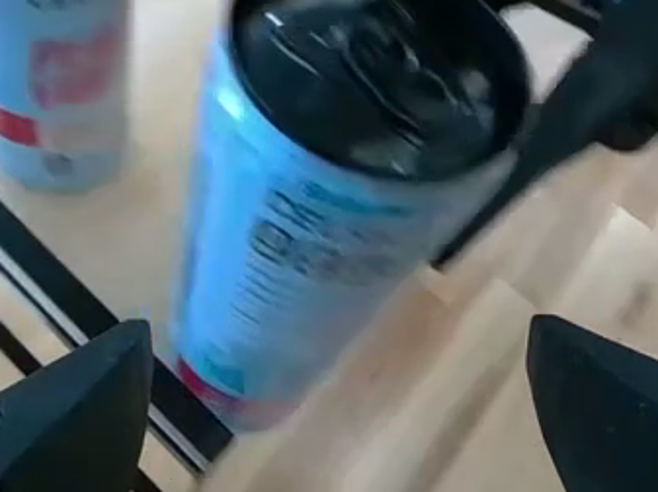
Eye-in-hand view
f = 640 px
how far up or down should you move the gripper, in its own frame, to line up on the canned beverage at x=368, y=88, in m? up: 0.043 m
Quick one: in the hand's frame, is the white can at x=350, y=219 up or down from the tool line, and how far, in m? up: 0.022 m
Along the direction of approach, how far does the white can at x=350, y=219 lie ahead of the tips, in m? 0.007 m
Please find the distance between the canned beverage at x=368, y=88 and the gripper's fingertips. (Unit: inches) 1.8 in
